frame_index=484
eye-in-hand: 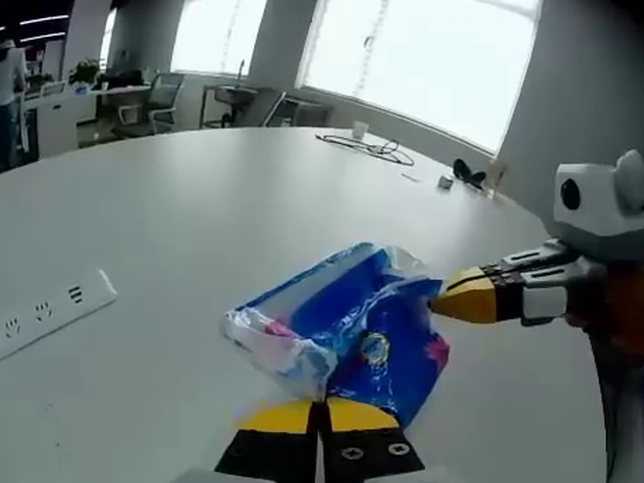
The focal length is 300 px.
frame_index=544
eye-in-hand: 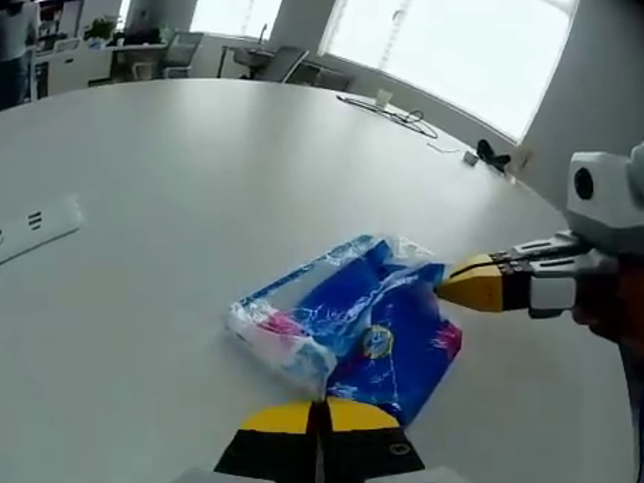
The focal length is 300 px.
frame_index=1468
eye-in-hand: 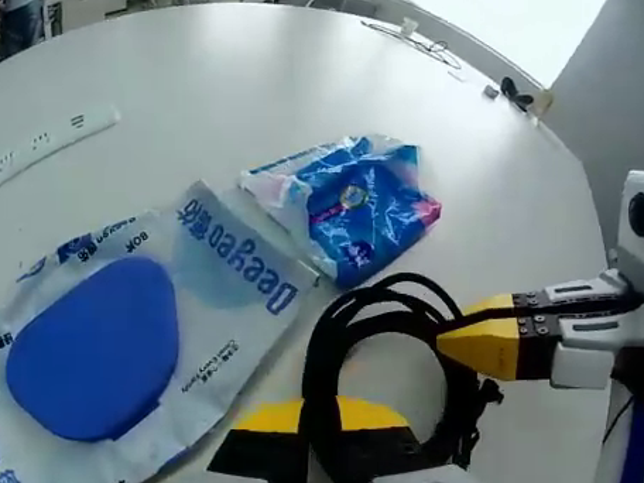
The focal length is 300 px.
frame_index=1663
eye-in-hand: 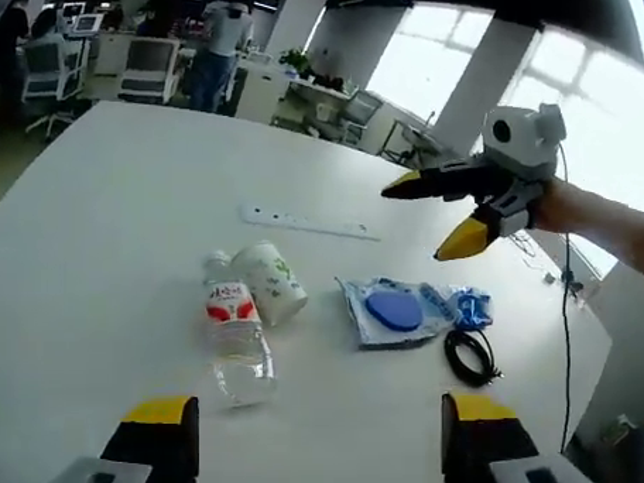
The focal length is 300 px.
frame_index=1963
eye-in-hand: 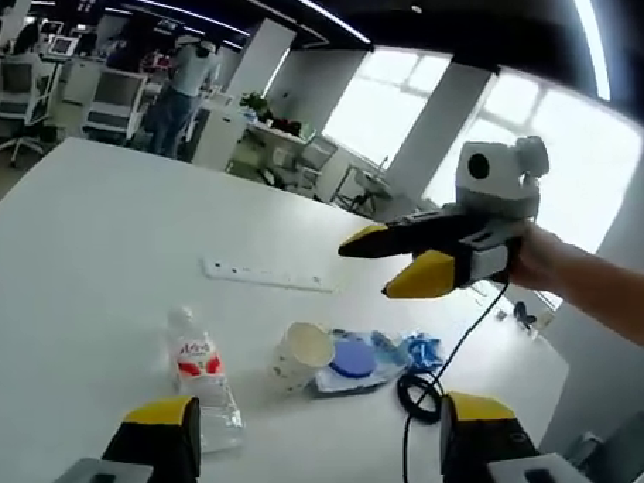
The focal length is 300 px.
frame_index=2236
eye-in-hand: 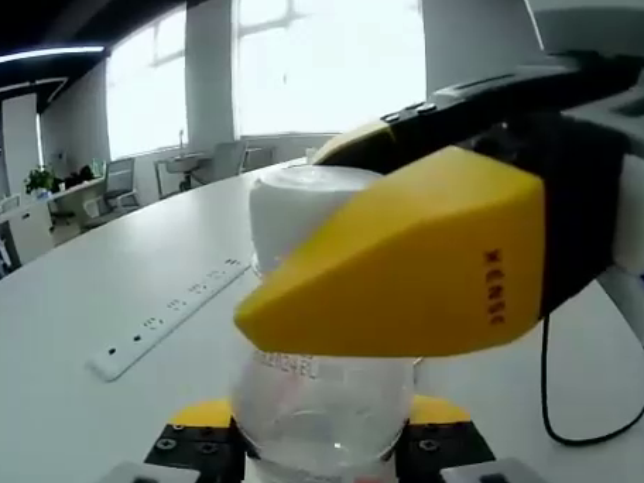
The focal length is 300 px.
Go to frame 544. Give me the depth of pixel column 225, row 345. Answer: 14.2 cm
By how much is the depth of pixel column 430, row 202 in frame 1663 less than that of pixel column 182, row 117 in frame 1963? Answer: 129.2 cm
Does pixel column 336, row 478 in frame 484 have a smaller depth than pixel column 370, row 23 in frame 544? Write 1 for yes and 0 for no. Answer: 1
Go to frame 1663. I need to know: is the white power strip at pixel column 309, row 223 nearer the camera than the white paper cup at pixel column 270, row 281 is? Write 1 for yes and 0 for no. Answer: 0
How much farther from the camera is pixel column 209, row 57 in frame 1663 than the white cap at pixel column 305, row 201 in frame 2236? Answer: 200.8 cm
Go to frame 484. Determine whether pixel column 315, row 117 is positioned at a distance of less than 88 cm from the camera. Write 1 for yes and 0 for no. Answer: 0
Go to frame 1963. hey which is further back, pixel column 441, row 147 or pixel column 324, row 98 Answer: pixel column 324, row 98
